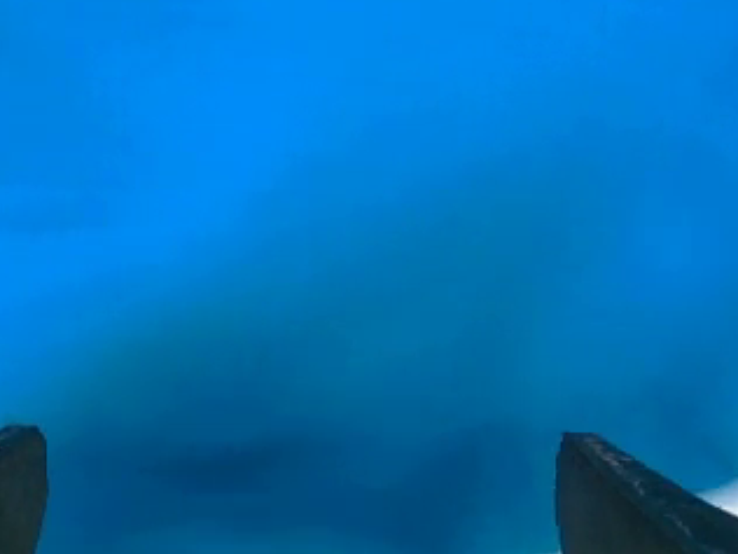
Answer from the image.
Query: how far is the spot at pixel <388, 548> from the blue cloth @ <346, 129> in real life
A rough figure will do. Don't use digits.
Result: ten centimetres
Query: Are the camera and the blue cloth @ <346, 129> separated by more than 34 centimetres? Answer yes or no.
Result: no
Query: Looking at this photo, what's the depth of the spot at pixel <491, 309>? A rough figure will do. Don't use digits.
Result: twenty-one centimetres
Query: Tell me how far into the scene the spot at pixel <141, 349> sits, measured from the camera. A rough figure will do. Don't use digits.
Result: twenty centimetres
